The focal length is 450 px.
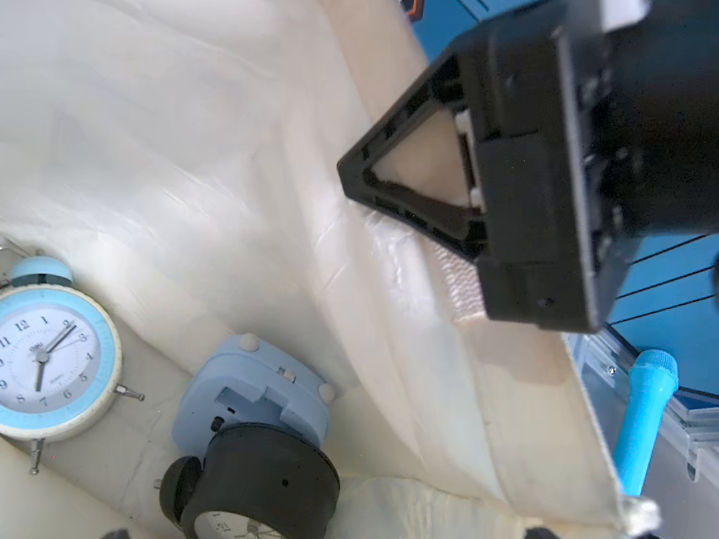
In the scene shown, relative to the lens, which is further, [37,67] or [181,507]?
[181,507]

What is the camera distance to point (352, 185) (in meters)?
0.163

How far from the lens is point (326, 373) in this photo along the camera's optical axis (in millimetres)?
284

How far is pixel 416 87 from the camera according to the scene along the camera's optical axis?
0.130 m

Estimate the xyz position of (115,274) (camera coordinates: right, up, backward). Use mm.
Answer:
(-173, -4, -309)

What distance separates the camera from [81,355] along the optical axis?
0.852ft

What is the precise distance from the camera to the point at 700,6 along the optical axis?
97 millimetres

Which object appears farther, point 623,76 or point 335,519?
point 335,519

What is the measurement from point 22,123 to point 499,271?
0.260 meters

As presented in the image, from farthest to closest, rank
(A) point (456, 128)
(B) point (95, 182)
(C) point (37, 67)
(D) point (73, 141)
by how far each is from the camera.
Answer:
(B) point (95, 182) > (D) point (73, 141) > (C) point (37, 67) > (A) point (456, 128)

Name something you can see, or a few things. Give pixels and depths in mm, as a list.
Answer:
- black round alarm clock [260, 518]: 222 mm
- light-blue twin-bell clock [37, 359]: 247 mm
- pale blue clock [252, 392]: 260 mm

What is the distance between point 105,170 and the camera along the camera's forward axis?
0.256 metres

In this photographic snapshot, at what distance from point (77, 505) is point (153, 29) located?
0.254 m

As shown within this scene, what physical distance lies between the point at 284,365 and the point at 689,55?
0.767 ft

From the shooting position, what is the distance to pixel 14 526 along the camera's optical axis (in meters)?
0.222

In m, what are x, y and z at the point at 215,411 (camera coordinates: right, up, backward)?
(-0.090, -0.083, -0.269)

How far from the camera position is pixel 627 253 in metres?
0.117

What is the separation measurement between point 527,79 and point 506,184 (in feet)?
0.066
